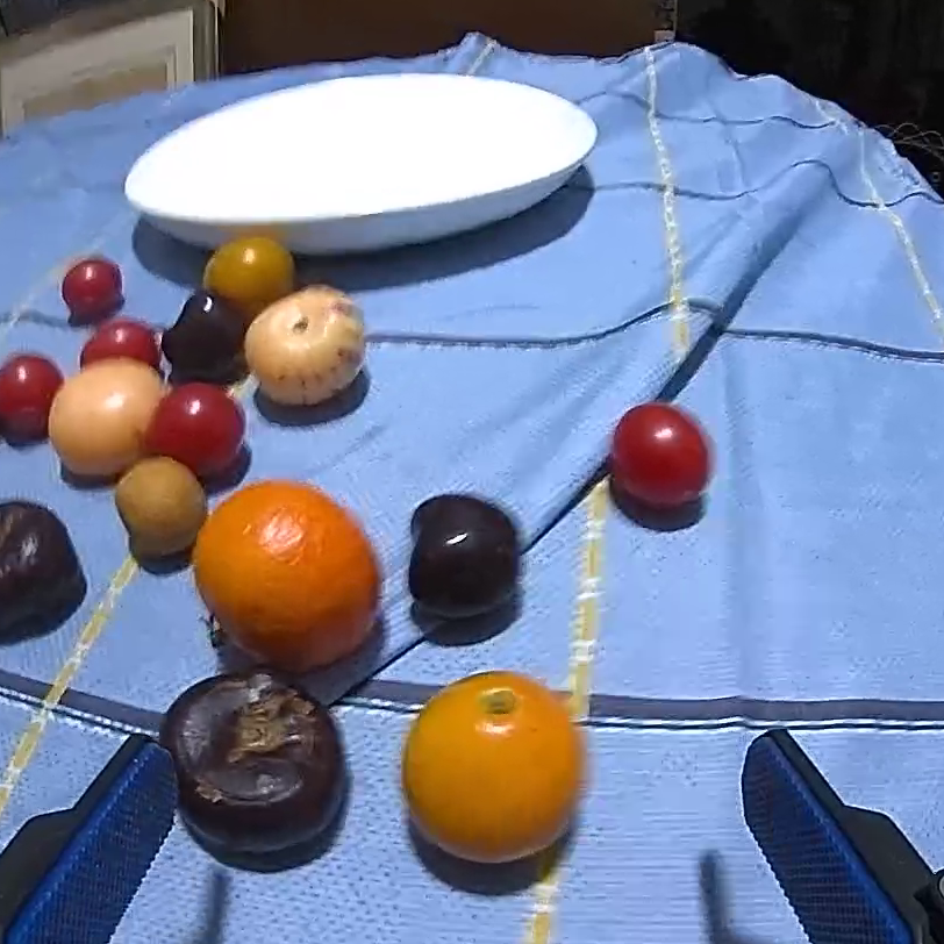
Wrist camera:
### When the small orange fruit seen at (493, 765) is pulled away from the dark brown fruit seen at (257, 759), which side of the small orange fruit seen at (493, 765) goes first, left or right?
right

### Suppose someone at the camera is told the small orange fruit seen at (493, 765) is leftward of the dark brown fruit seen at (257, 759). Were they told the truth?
no

